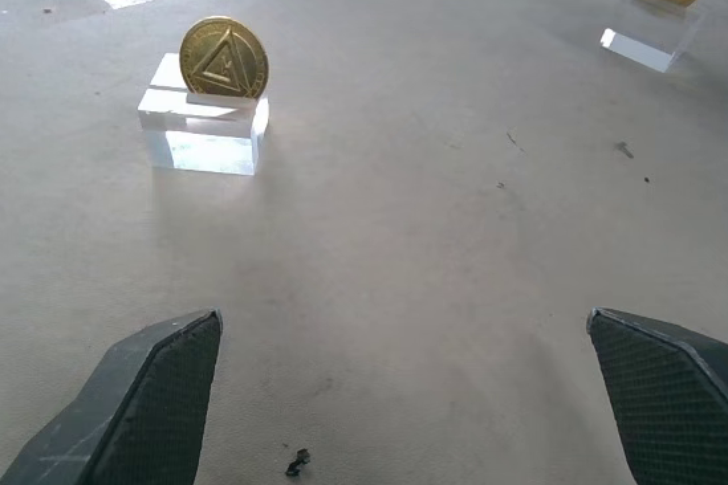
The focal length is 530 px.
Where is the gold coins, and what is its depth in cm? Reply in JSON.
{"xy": [223, 58], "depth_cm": 14.6}
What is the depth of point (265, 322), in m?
0.12
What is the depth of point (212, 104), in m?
0.15
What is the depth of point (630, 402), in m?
0.09
